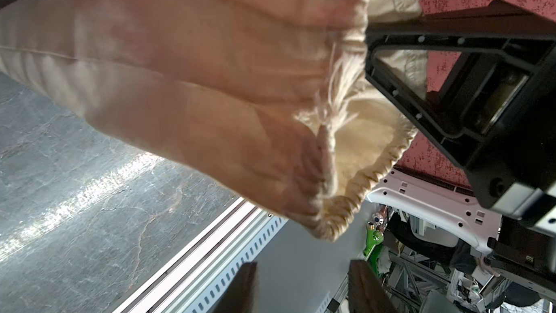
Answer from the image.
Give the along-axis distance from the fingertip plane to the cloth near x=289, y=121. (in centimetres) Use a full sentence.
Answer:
Along the gripper's pointing direction, the cloth near x=289, y=121 lies ahead of the fingertips by 1.9 centimeters.
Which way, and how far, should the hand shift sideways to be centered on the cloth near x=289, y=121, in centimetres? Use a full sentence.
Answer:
The TCP must translate sideways to align with the cloth near x=289, y=121, by 0.5 centimeters left.
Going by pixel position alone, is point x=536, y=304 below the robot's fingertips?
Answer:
Yes.
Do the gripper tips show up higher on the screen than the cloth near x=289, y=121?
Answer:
No.
